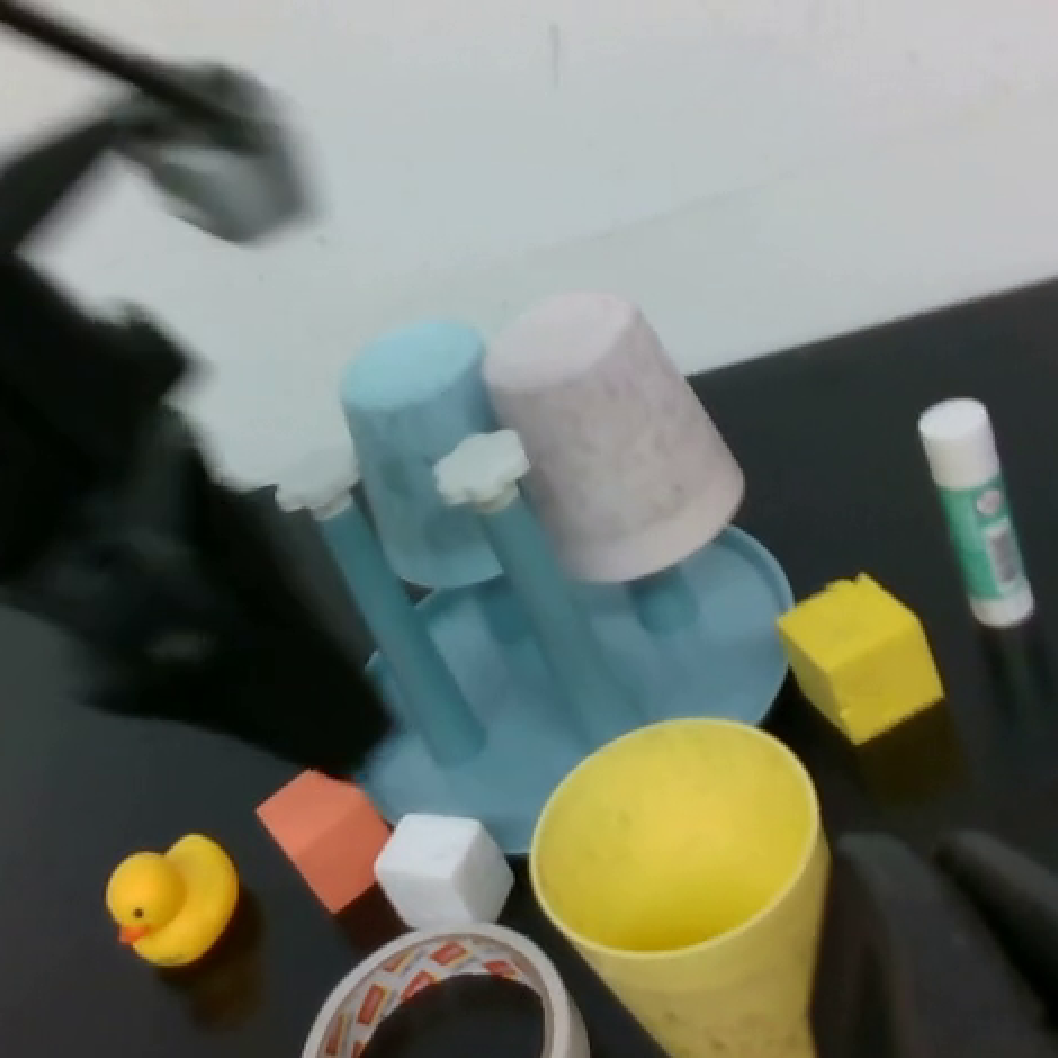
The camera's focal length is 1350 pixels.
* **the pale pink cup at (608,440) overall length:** 94 mm
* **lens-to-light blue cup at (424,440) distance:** 433 mm
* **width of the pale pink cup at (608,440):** 59 mm
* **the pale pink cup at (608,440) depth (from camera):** 418 mm
